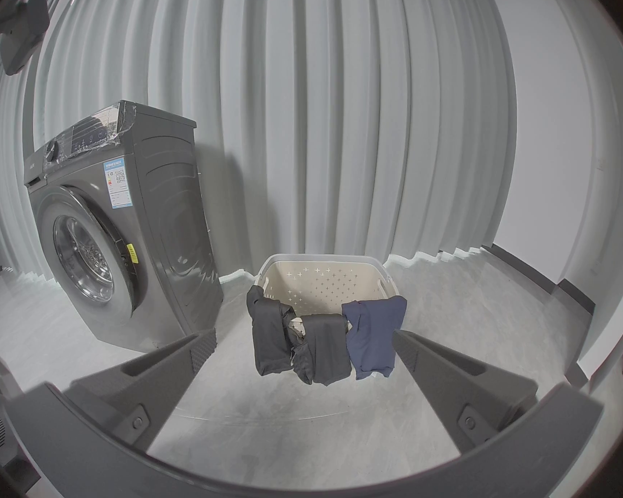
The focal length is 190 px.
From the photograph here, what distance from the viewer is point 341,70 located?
26.79 inches

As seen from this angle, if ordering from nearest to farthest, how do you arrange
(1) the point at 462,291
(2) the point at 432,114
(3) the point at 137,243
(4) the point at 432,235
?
1. (3) the point at 137,243
2. (2) the point at 432,114
3. (1) the point at 462,291
4. (4) the point at 432,235

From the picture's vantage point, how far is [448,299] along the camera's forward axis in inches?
35.57

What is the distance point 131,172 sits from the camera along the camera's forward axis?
0.907 feet

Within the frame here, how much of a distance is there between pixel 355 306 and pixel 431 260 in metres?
1.154

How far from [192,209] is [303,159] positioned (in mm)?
563

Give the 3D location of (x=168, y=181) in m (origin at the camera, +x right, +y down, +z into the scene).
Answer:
(-0.404, -0.189, 0.427)

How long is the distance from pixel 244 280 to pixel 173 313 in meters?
0.603

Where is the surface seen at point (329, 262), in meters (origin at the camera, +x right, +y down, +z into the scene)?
(0.061, 0.045, 0.640)

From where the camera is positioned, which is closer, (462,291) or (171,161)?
(171,161)

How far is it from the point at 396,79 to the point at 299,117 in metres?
0.567

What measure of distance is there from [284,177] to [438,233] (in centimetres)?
109.5

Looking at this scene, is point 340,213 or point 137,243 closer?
point 137,243

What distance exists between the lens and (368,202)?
1.011 m

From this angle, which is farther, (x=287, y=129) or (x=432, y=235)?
(x=432, y=235)

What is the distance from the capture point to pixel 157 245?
1.281ft

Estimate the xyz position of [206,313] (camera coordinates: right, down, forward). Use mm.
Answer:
(-412, 261, 664)

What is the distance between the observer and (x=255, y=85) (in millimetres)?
652

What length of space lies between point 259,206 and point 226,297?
0.505m

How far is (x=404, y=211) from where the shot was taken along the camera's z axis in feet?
3.674

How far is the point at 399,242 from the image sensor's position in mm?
1212

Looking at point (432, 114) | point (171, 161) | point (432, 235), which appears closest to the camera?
point (171, 161)

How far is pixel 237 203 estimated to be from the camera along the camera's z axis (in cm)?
89.0
